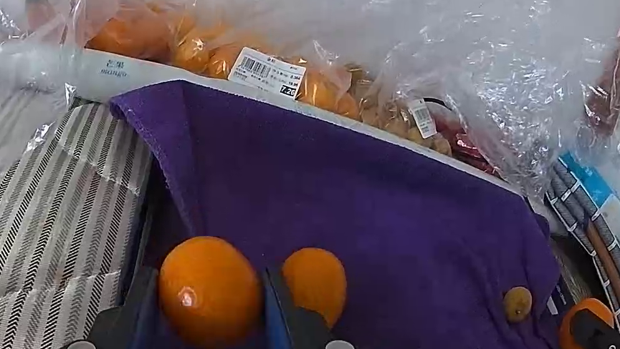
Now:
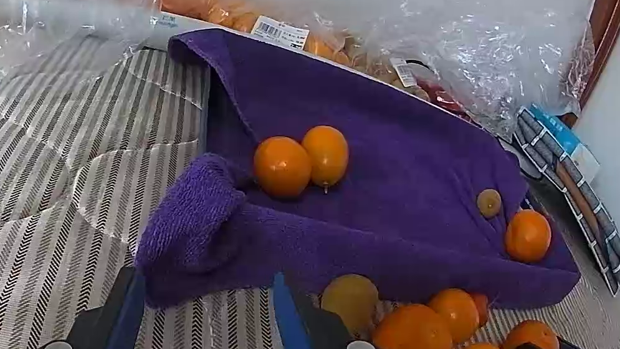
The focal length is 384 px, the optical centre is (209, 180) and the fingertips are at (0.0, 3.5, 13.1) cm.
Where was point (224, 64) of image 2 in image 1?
[172, 146]
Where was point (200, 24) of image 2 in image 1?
[156, 71]
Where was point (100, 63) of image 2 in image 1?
[21, 136]
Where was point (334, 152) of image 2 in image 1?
[325, 282]
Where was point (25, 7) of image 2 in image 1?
out of view
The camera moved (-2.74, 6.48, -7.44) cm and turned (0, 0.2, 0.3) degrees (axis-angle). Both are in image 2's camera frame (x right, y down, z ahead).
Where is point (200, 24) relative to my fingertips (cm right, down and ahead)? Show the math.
Same point in image 1: (156, 71)
Lens distortion: too large to triangulate
Estimated depth ~ 31.8 cm
Right of the camera ~ -0.7 cm
Down from the camera ~ -13.7 cm
From the fingertips = (right, down, depth) - fingertips = (-0.7, -13.7, 31.8) - (0.0, 3.5, 13.1) = (-0.7, -17.2, 18.7) cm
Between the fingers? no
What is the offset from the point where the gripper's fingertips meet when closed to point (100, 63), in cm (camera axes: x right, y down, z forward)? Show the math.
Same point in image 1: (21, 136)
Lens distortion: too large to triangulate
Estimated depth ~ 28.5 cm
Right of the camera ~ -8.6 cm
Down from the camera ~ -9.2 cm
From the fingertips = (right, down, depth) - fingertips = (-8.6, -9.2, 28.5) - (0.0, 3.5, 13.1) = (-8.6, -12.7, 15.4) cm
Between the fingers? no
